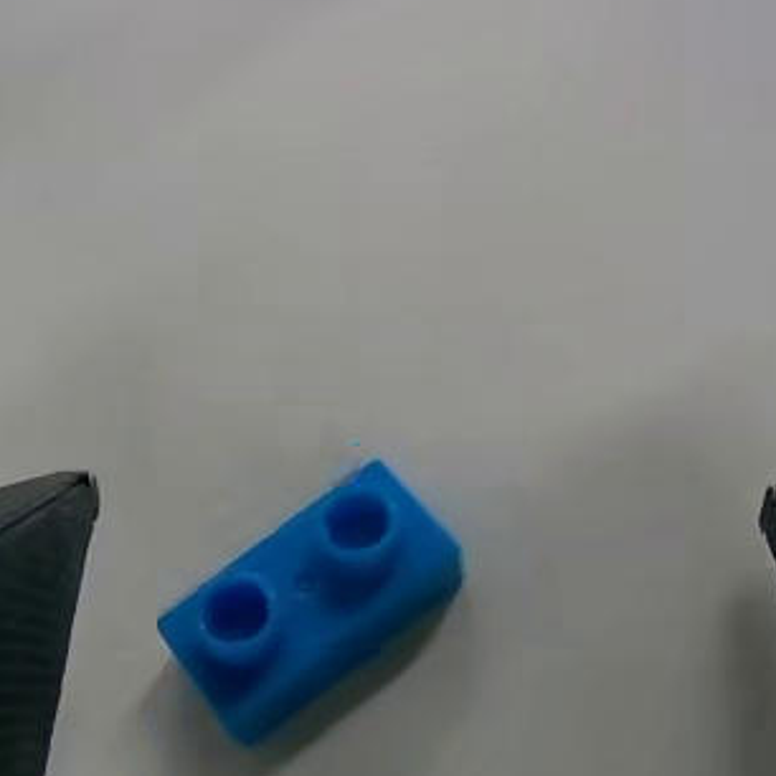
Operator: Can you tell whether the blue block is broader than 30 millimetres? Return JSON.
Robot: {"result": false}
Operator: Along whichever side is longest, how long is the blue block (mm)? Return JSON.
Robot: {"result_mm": 30}
